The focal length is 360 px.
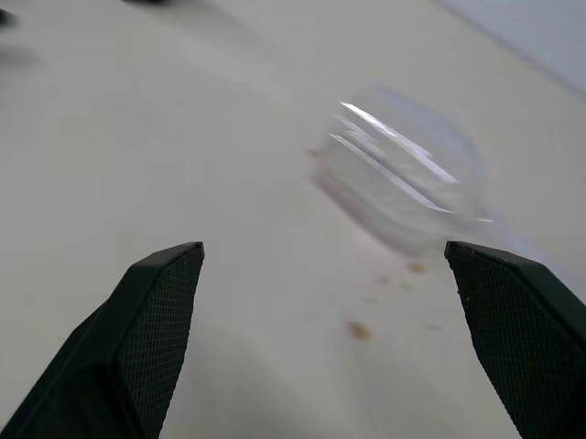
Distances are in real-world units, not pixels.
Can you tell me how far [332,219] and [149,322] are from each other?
0.178 m

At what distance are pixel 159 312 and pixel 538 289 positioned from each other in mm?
73

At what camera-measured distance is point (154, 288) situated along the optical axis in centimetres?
6.9

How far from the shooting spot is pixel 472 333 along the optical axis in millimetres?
89

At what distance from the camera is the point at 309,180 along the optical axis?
248 mm

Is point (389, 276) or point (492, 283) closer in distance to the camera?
point (492, 283)

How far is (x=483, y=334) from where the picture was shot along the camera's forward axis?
0.084 meters

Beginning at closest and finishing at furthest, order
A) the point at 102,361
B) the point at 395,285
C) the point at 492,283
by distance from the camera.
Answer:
the point at 102,361 < the point at 492,283 < the point at 395,285

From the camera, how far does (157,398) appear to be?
0.069 meters

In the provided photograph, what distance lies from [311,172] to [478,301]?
0.177 m

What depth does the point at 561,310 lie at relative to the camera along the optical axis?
6.3 centimetres

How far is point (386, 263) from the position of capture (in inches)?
8.82

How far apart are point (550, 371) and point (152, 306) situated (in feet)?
0.238

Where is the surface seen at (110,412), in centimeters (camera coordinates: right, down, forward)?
(-2.8, 3.2, 5.8)

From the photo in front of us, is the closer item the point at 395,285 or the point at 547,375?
the point at 547,375

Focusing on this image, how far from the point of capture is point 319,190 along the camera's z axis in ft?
0.806

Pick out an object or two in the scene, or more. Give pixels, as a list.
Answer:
- fallen glass [403, 178]

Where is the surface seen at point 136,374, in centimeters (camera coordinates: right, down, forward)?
(-2.5, 2.7, 6.2)
